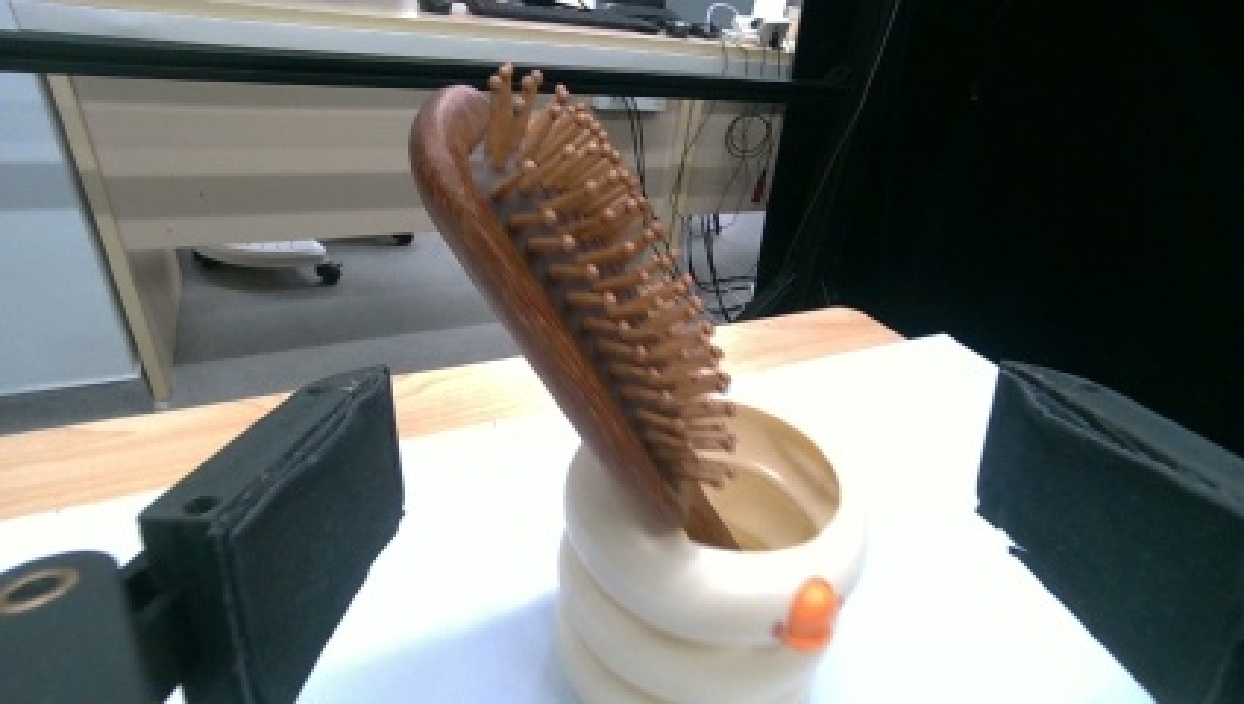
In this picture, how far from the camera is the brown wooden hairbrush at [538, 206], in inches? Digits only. 5.3
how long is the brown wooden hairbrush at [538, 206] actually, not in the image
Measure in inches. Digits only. 4.4
